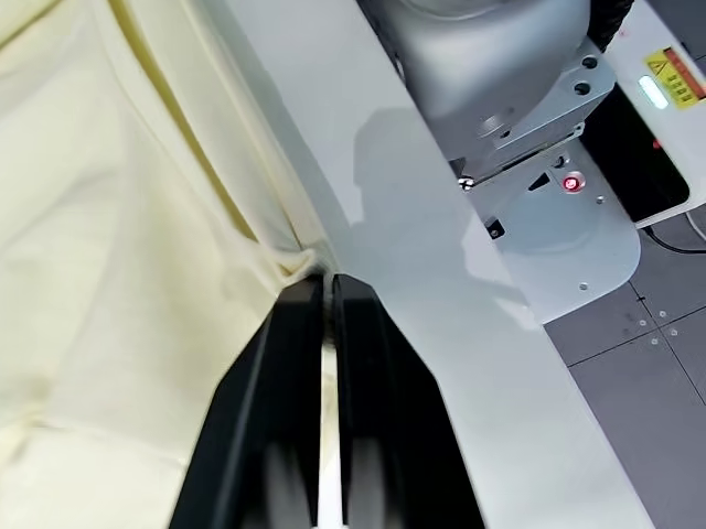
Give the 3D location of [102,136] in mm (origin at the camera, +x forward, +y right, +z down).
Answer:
(139, -104, -59)

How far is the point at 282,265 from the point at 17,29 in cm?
20.9

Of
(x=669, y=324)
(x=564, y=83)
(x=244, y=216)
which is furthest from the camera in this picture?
(x=669, y=324)

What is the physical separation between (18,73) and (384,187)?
197mm

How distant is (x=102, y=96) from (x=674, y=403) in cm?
105.8

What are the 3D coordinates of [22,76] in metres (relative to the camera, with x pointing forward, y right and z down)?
(0.162, -0.165, -0.102)

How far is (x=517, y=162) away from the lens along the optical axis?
0.879 ft

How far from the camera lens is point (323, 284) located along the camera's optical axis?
9.3 centimetres

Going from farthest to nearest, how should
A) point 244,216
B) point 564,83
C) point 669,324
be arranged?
point 669,324 → point 564,83 → point 244,216

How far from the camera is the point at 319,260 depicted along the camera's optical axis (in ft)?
0.329

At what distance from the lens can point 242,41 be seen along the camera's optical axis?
15.5 centimetres

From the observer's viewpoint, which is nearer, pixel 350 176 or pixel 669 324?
pixel 350 176

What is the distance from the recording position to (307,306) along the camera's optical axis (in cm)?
7.2

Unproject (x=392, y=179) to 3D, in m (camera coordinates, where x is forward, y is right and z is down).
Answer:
(0.135, 0.016, -0.040)

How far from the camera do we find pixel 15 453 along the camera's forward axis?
0.138m

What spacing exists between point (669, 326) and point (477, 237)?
36.02 inches

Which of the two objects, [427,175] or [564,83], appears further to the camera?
[564,83]

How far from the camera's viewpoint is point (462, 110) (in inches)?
6.79

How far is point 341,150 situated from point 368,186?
0.067 ft

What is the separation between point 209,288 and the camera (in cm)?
11.4

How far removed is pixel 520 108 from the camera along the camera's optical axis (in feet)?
0.637

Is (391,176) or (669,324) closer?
(391,176)
